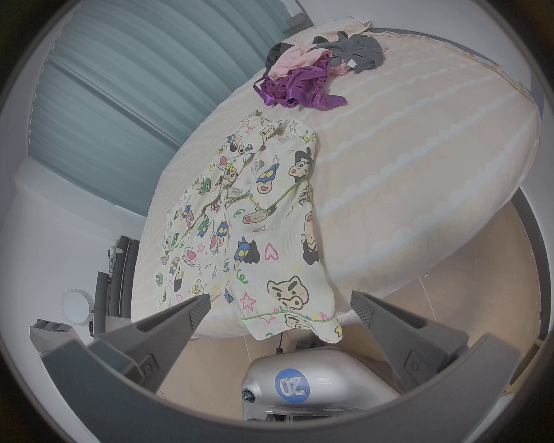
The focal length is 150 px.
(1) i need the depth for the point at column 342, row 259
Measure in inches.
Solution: approximately 6.2 inches
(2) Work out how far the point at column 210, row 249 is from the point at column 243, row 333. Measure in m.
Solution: approximately 0.198 metres
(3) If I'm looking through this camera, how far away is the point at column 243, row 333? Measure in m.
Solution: approximately 0.277 metres
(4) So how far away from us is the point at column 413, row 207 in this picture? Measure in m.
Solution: approximately 0.128 metres
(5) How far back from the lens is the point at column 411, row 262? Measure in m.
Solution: approximately 0.126 metres
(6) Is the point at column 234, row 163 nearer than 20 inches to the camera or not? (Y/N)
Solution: Y
